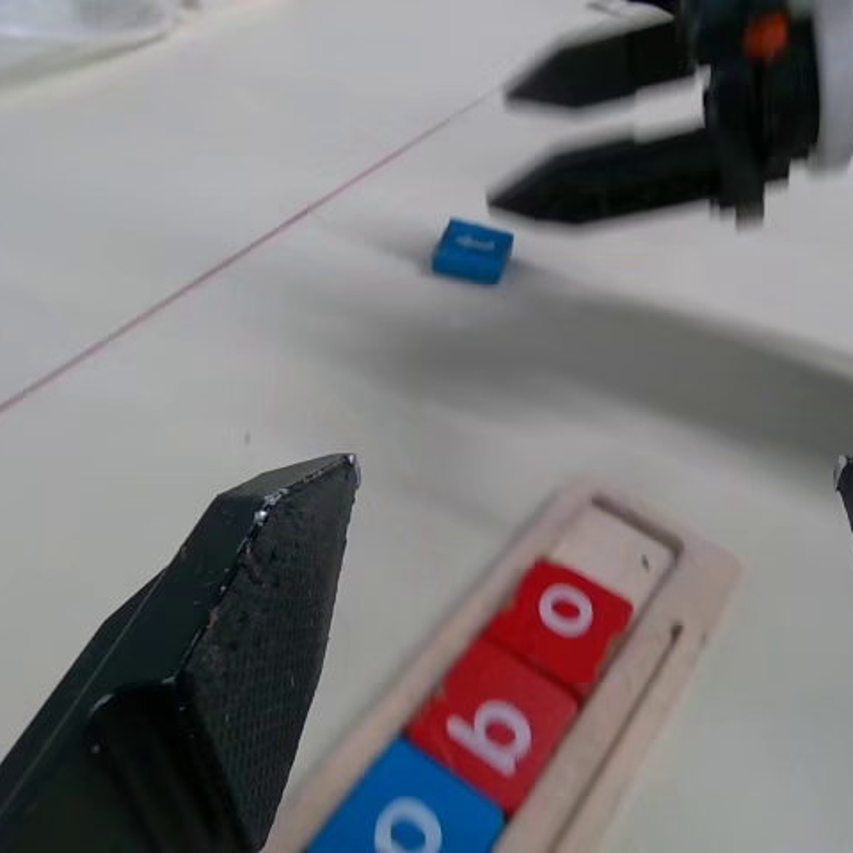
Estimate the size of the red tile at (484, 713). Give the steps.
Actual size ≈ 3.1 cm
Opposite edges: (442, 684), (548, 759)
Size in the image = √((548 - 442)² + (759 - 684)²) = 130 px
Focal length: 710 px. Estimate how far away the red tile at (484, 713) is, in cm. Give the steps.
Distance = focal length · actual size / size in the image = 710 · 3.1 / 130 = 16.9 cm
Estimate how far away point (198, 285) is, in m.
0.263
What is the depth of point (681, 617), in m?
0.197
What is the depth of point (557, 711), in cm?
17.0
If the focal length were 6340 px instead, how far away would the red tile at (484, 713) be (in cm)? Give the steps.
Distance = focal length · actual size / size in the image = 6340 · 3.1 / 130 = 151.2 cm
